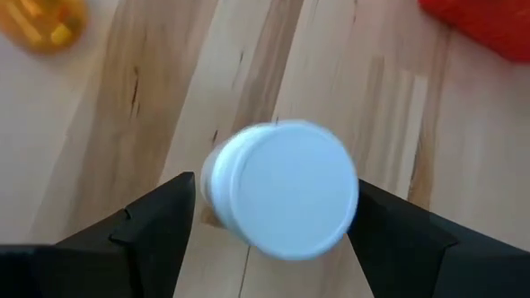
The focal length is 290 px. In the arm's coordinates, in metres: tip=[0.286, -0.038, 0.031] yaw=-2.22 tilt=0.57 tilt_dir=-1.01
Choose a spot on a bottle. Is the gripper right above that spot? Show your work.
Bottle: pixel (31, 5)
Going straight down, the gripper lands at: (271, 189)
Error right in the image: about -0.097 m
Error up in the image: about 0.075 m
Image right, in the arm's axes = (cos(yaw), sin(yaw)) = (cos(-2.22), sin(-2.22)) = (-0.605, -0.797)
Image up, in the arm's axes = (-sin(yaw), cos(yaw)) = (0.797, -0.605)
Move = error right * image right + error up * image up = -0.097 * (-0.605, -0.797) + 0.075 * (0.797, -0.605) = (0.118, 0.032) m
Target = tip + move = (0.286, -0.038) + (0.118, 0.032) = (0.404, -0.006) m
Distance to move = sqrt(0.118^2 + 0.032^2) = 0.122 m
Lined up (within 0.02 m)? 0.122 >= 0.02, so no
